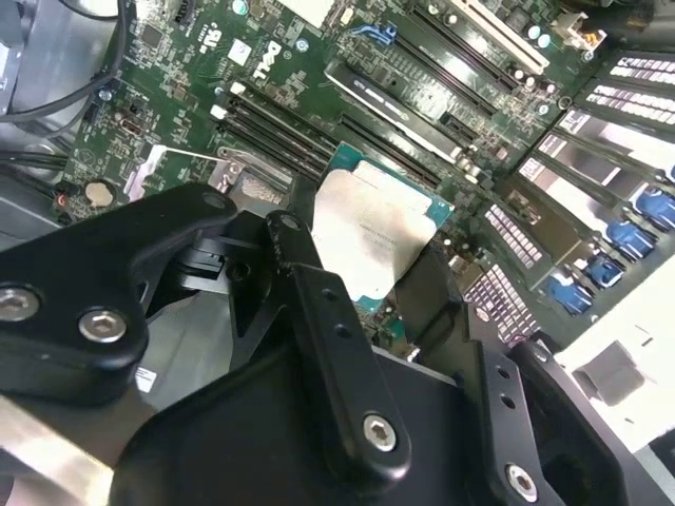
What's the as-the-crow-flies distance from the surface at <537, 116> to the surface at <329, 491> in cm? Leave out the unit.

31.4

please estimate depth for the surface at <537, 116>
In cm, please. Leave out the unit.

30.2

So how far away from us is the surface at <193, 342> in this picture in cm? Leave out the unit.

31.9

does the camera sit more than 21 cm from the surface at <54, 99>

Yep

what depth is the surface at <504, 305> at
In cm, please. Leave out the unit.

28.4

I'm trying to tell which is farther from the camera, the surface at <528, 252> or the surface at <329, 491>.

surface at <528, 252>

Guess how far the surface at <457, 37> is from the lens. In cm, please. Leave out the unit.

27.0

